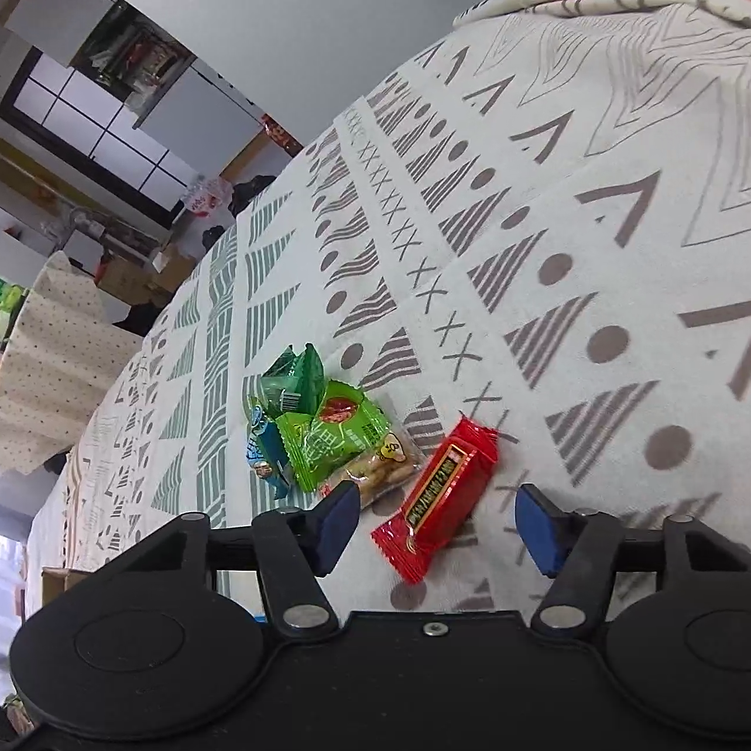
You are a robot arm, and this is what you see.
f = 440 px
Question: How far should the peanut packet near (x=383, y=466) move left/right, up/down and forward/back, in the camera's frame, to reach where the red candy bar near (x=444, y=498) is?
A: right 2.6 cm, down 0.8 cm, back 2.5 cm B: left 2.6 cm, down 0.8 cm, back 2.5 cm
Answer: A

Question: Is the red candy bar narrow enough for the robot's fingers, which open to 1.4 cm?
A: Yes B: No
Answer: B

